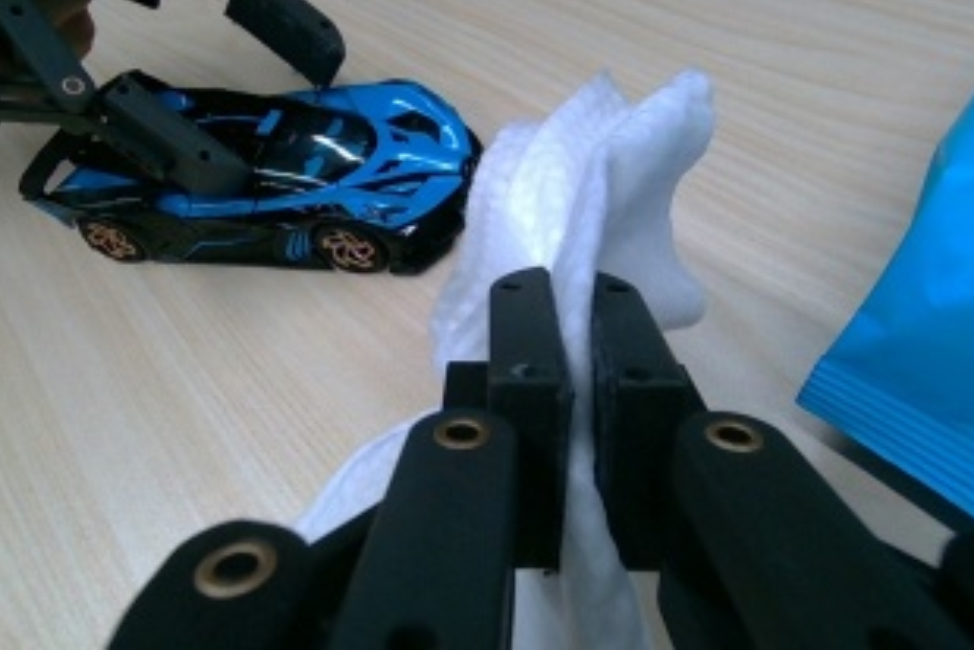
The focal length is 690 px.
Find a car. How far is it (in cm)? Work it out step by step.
Position in the image: (359, 155)
Endpoints: (246, 261), (252, 95)
Apparent size = sqrt((252 - 246)^2 + (261 - 95)^2) = 166 px
True size ≈ 5.5 cm
Depth = focal length * true size / apparent size = 690 * 5.5 / 166 = 22.9 cm
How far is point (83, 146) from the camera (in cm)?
23.3
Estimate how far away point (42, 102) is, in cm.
17.9
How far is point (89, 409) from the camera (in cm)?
19.7
